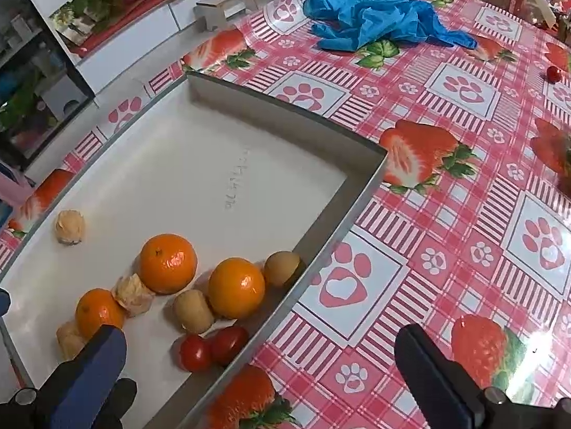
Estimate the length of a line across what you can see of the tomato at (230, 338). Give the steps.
Real size ≈ 2.6 cm
Edges: (212, 360), (241, 326)
Size in pixels = √((241 - 212)² + (360 - 326)²) = 45 px
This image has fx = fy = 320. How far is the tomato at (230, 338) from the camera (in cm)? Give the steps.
Depth = focal length × real size / size in pixels = 320 × 2.6 / 45 = 18.5 cm
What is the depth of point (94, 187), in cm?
26.4
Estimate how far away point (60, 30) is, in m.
1.029
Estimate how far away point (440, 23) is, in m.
0.314
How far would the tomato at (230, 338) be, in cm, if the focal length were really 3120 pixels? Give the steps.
Depth = focal length × real size / size in pixels = 3120 × 2.6 / 45 = 180.3 cm
